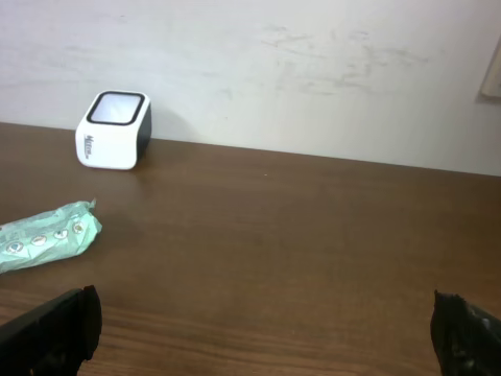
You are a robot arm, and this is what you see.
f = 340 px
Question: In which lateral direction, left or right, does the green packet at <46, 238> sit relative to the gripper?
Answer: left

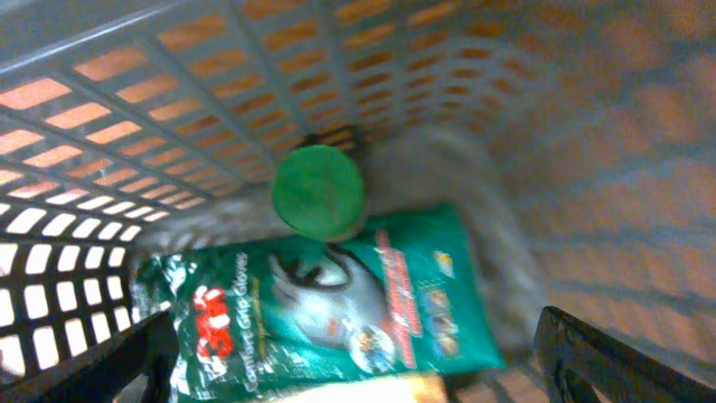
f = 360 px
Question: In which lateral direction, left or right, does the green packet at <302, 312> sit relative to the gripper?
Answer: left

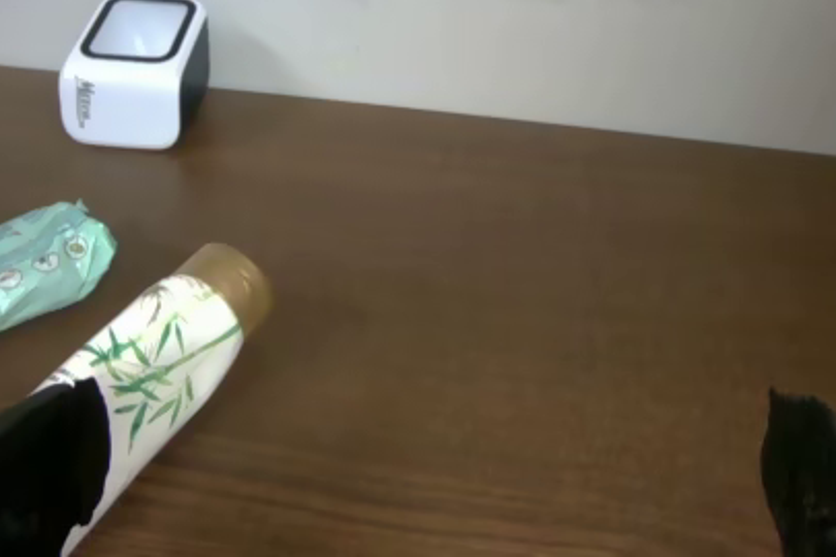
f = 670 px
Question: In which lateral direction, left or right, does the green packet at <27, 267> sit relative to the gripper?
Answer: left

